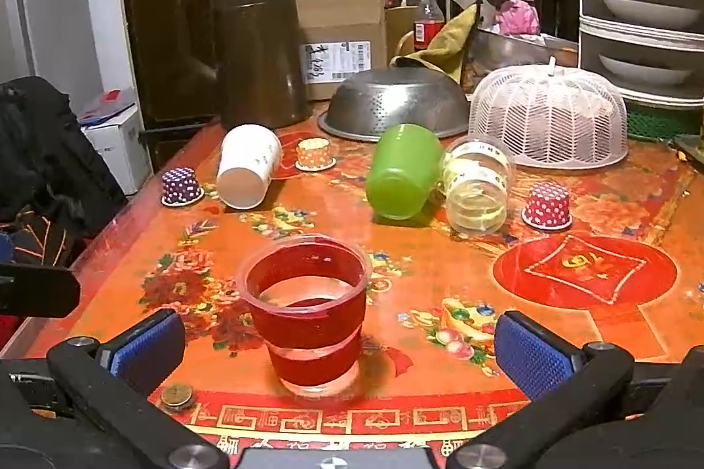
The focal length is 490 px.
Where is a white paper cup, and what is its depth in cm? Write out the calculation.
Location: (247, 166)
Edges: (220, 156), (272, 177)
Span in pixels = √((272 − 220)² + (177 − 156)²) = 56 px
Actual span ≈ 5.9 cm
Depth = focal length × actual span / span in pixels = 490 × 5.9 / 56 = 51.6 cm
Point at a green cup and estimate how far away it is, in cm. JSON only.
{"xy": [403, 170], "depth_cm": 43.5}
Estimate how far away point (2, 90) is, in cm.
104.8
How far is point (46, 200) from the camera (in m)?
1.066
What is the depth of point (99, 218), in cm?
111.7
